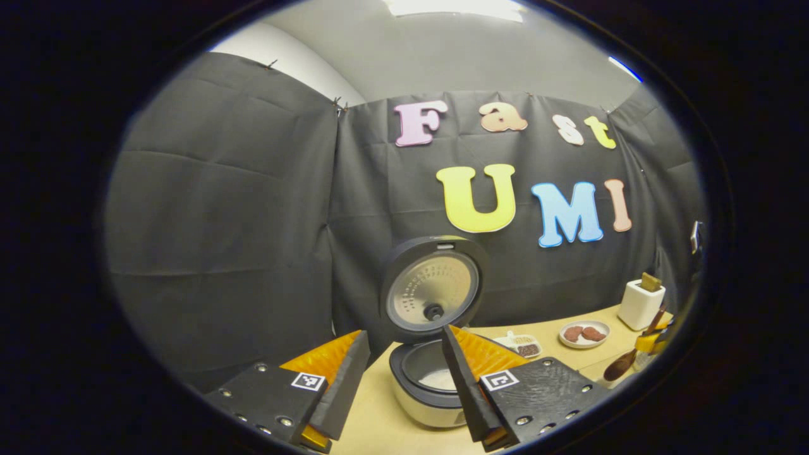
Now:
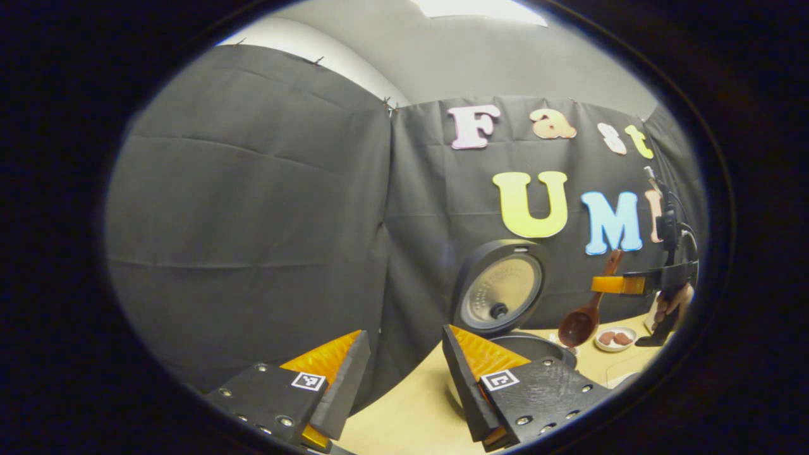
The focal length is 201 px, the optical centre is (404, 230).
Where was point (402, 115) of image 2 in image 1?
[349, 115]
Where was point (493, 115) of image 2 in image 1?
[440, 110]
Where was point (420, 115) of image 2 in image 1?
[367, 114]
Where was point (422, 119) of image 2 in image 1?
[368, 118]
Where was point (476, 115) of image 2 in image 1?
[423, 111]
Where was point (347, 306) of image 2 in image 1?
[296, 311]
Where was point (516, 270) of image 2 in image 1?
[446, 268]
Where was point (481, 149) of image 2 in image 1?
[425, 145]
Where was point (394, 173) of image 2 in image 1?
[338, 174]
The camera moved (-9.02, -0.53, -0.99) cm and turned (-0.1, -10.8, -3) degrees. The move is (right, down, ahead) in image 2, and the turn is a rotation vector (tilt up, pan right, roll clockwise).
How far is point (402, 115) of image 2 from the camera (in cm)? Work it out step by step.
In image 1: (349, 115)
Lens distortion: too large to triangulate
Estimated depth ≈ 114.6 cm
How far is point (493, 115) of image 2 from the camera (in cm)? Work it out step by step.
In image 1: (440, 110)
Lens distortion: too large to triangulate
Estimated depth ≈ 88.5 cm
